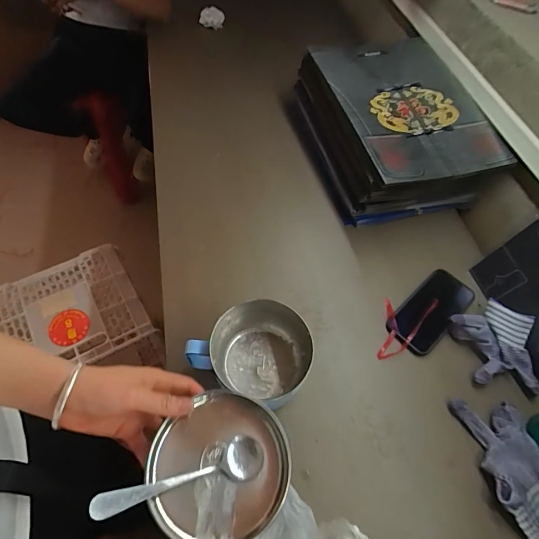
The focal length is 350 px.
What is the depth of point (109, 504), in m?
0.32
